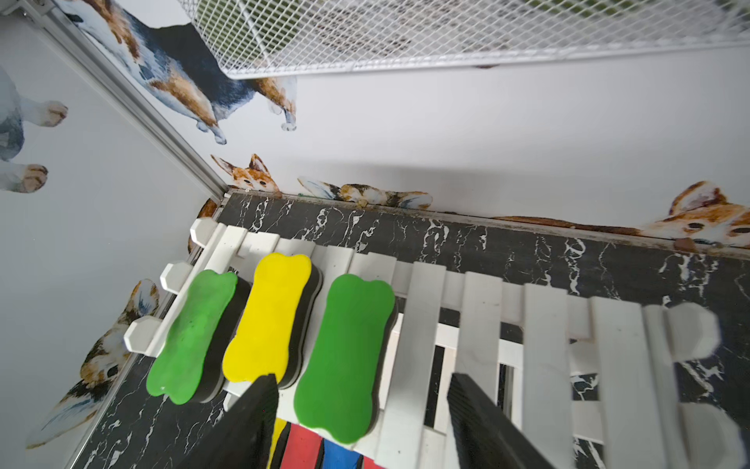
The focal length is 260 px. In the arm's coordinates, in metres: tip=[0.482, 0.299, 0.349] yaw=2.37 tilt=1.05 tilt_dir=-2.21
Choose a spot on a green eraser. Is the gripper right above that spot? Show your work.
Green eraser: at (345, 353)
Spot straight below the gripper: (396, 399)
Error right in the image ≈ -0.022 m
Error up in the image ≈ 0.018 m
Image right, in the arm's axes = (cos(yaw), sin(yaw)) = (cos(2.37), sin(2.37)) = (-0.717, 0.697)
Image up, in the arm's axes = (-sin(yaw), cos(yaw)) = (-0.697, -0.717)
Move = error right · image right + error up · image up = -0.022 · (-0.717, 0.697) + 0.018 · (-0.697, -0.717) = (0.003, -0.028) m
Target = tip + move = (0.482, 0.299) + (0.003, -0.028) = (0.485, 0.271) m
Distance to move = √(0.003² + (-0.028)²) = 0.028 m
Lined up (within 0.02 m)? 0.028 ≥ 0.02, so no
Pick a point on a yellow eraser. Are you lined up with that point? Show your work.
Yellow eraser: at (268, 316)
Spot straight below the gripper: (396, 399)
Error right in the image ≈ -0.068 m
Error up in the image ≈ 0.038 m
Image right, in the arm's axes = (cos(yaw), sin(yaw)) = (cos(2.37), sin(2.37)) = (-0.717, 0.697)
Image up, in the arm's axes = (-sin(yaw), cos(yaw)) = (-0.697, -0.717)
Move = error right · image right + error up · image up = -0.068 · (-0.717, 0.697) + 0.038 · (-0.697, -0.717) = (0.022, -0.075) m
Target = tip + move = (0.482, 0.299) + (0.022, -0.075) = (0.504, 0.224) m
Distance to move = √(0.022² + (-0.075)²) = 0.078 m
Lined up (within 0.02 m)? 0.078 ≥ 0.02, so no
